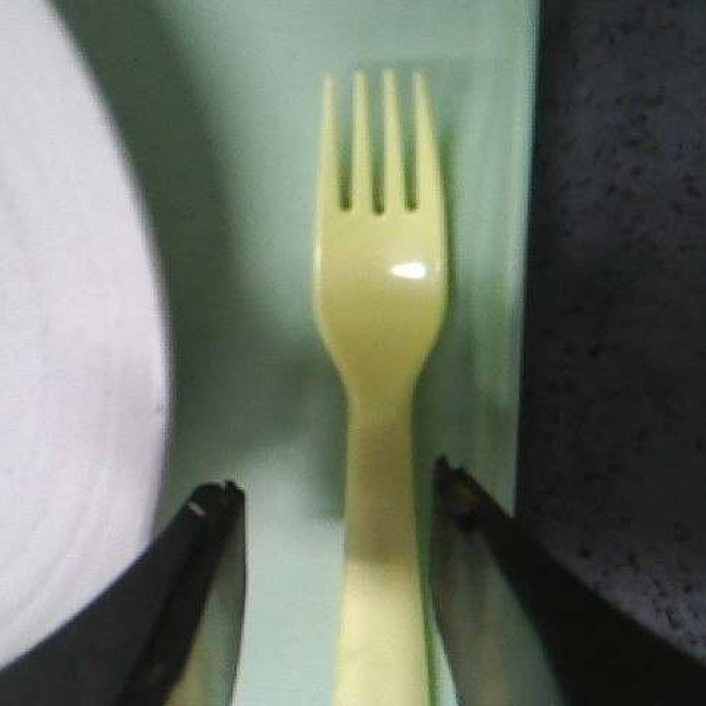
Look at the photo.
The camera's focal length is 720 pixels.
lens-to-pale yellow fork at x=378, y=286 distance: 0.137 m
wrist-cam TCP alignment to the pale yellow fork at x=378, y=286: 0.008 m to the right, 0.032 m up
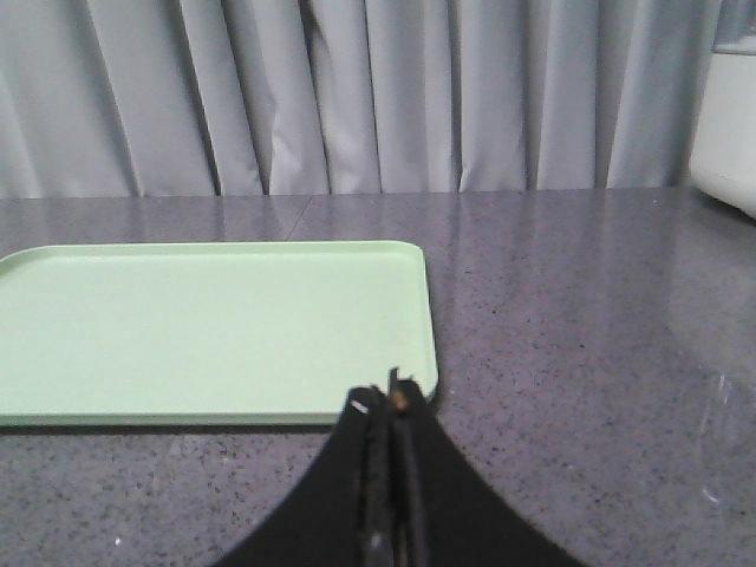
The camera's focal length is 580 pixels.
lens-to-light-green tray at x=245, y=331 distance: 0.402 m
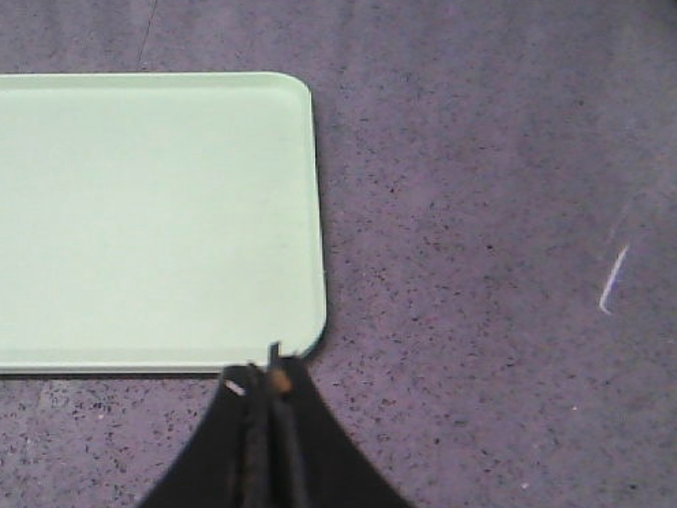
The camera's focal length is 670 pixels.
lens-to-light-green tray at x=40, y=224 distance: 0.402 m
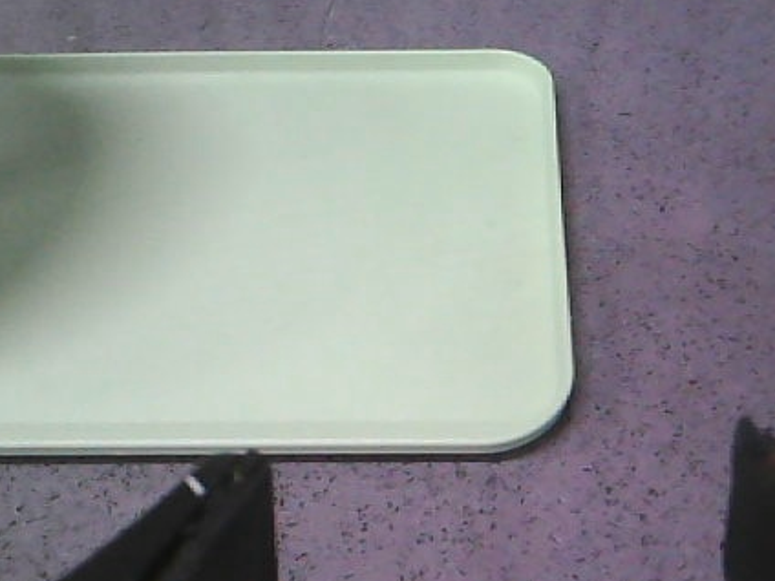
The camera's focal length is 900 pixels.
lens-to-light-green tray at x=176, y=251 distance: 0.402 m
